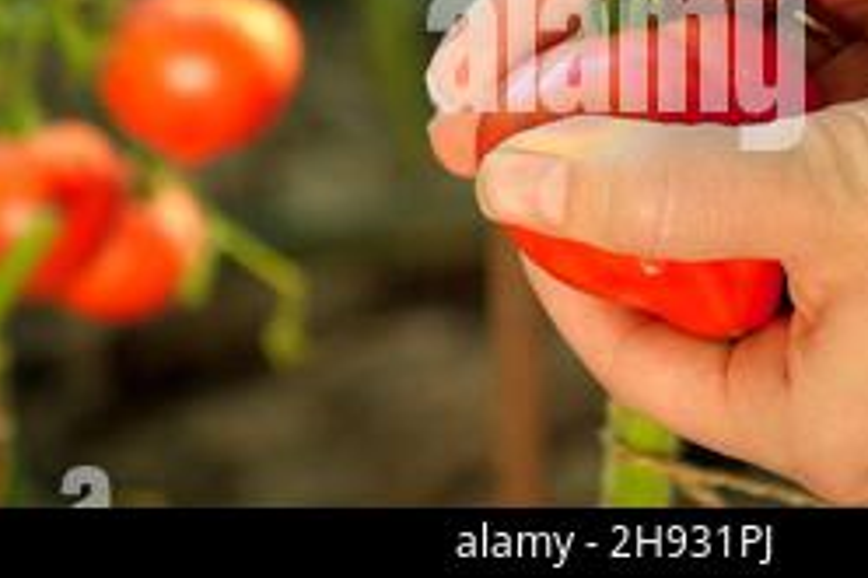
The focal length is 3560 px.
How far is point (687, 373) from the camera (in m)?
0.756
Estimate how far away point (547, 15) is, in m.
0.780
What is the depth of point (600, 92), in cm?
72.6
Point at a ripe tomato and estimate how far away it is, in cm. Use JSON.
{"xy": [698, 103], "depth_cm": 72.7}
